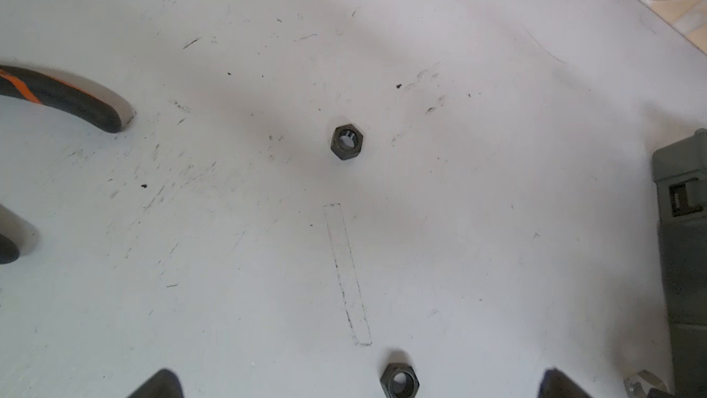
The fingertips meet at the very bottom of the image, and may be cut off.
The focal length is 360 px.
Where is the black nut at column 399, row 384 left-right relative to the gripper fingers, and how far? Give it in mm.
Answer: right by 26 mm
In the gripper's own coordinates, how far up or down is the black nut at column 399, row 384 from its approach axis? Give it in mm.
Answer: down by 119 mm
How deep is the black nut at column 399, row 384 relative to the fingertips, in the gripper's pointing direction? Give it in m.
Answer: 0.09 m
